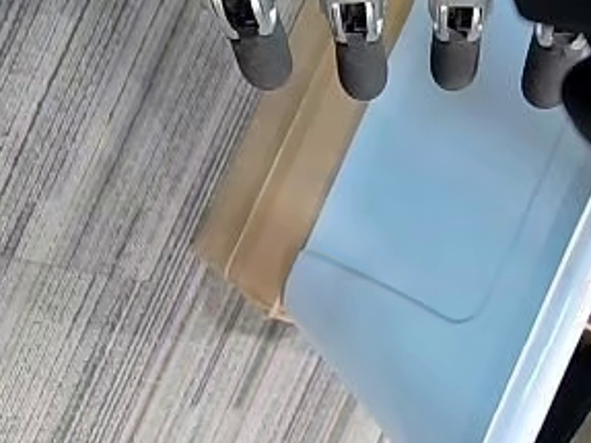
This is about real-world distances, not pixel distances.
Question: Estimate the distance that separates point (155,248) and point (50,200). Answer in a sentence.
Answer: The real-world distance between point (155,248) and point (50,200) is approximately 10.7 centimeters.

Question: what is distance of point (50,200) to the camera
Answer in a sentence.
Answer: The z-distance from the camera to point (50,200) is 59.3 centimeters.

Question: Could you estimate how much farther point (299,213) is from the camera than point (394,330)? Answer in a sentence.
Answer: How much farther point (299,213) is than point (394,330) from the camera: 11.9 centimeters.

